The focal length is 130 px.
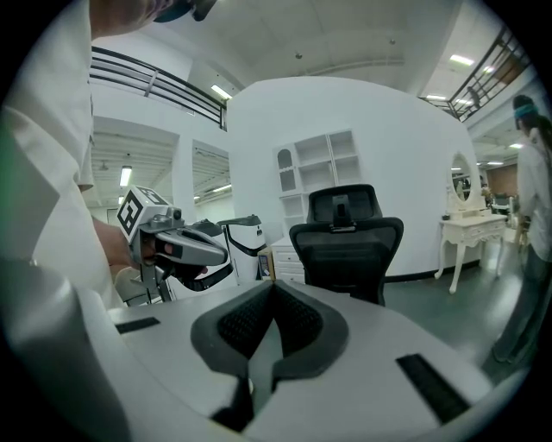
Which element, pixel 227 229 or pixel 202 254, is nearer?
pixel 202 254

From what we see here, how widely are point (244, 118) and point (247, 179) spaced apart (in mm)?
1186

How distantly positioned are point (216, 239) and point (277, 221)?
95.6cm

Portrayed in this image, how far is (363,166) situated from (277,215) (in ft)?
4.14

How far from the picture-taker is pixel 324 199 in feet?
1.91

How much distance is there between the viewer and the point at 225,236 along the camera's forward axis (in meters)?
1.54

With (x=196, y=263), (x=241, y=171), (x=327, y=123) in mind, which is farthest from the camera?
(x=241, y=171)

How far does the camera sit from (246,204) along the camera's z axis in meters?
2.14

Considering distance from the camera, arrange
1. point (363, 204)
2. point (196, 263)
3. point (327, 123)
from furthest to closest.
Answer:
1. point (327, 123)
2. point (363, 204)
3. point (196, 263)

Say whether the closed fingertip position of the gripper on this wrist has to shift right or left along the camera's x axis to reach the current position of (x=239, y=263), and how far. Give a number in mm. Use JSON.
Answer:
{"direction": "left", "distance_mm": 449}

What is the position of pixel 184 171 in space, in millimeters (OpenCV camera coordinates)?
(-1267, -632, 1504)

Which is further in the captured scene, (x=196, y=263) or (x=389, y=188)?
(x=389, y=188)

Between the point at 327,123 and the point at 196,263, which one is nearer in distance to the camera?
the point at 196,263

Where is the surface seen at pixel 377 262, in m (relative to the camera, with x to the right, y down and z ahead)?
(0.464, 0.206, 0.495)

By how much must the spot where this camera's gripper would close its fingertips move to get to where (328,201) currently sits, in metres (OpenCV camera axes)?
(0.243, -0.126, 0.464)

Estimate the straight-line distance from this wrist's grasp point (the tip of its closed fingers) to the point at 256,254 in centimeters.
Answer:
155.2

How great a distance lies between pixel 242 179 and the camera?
7.015 feet

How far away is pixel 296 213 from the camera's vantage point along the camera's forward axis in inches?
63.96

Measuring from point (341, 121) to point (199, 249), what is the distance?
1.92 meters

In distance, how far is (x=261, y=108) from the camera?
5.960 feet

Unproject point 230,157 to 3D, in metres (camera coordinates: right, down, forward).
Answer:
(-0.870, -1.134, 2.256)

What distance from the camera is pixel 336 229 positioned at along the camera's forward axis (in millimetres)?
507

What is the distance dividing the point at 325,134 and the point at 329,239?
1345 mm

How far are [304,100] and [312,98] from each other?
0.377 feet

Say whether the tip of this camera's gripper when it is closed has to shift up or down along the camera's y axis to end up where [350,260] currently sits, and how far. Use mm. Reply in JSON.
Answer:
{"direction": "down", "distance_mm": 149}

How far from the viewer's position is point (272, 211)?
74.17 inches

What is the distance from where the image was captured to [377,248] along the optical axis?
474 mm
